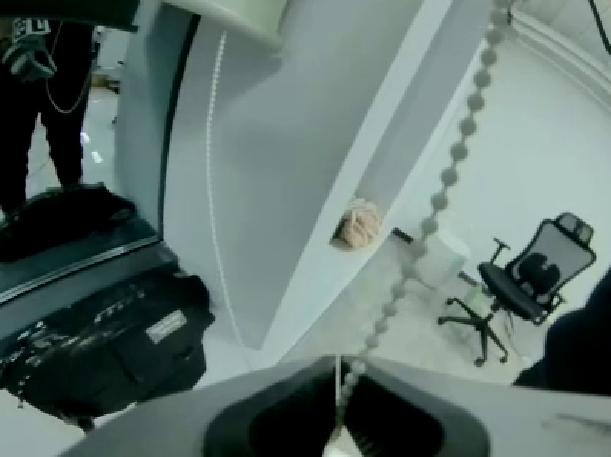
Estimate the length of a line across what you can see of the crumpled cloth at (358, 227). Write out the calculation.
True span ≈ 21.4 cm
Opposite edges: (348, 248), (371, 203)
Span in pixels = √((371 - 348)² + (248 - 203)²) = 51 px
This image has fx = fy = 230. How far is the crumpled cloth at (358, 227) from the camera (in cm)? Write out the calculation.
Distance from the camera = focal length · true span / span in pixels = 230 · 21.4 / 51 = 96.5 cm
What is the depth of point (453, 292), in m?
2.16
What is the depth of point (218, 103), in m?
0.29
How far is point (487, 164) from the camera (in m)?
1.96
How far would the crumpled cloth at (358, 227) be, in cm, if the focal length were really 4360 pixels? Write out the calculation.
Distance from the camera = focal length · true span / span in pixels = 4360 · 21.4 / 51 = 1829.5 cm
